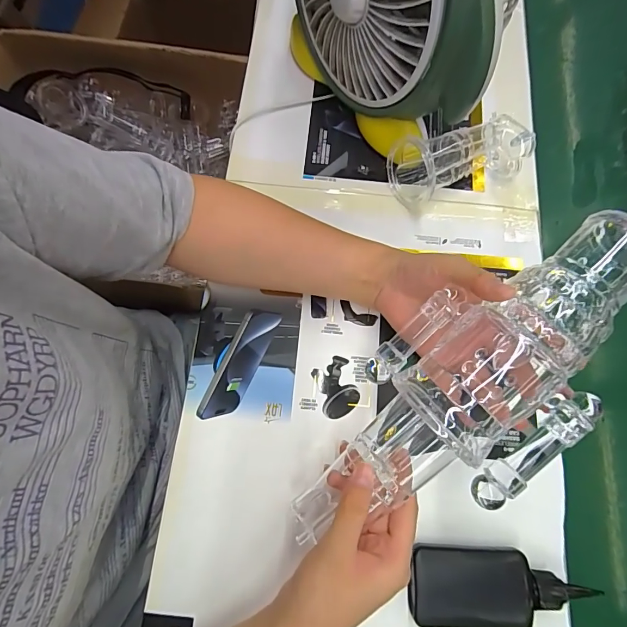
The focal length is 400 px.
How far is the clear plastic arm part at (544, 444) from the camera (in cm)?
25.0
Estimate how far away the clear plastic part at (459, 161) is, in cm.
39.9
